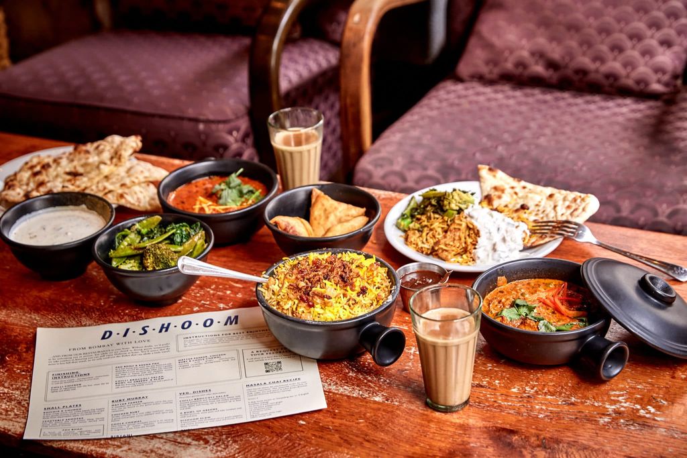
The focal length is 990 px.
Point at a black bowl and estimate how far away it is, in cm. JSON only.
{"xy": [551, 342], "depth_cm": 93.9}
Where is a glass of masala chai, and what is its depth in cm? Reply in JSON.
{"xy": [446, 341], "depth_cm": 88.2}
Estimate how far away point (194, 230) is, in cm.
113.5
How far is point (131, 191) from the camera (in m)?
1.268
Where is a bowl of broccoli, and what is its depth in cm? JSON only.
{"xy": [151, 256], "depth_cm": 106.8}
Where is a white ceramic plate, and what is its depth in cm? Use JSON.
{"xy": [451, 266], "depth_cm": 111.5}
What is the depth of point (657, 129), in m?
1.500
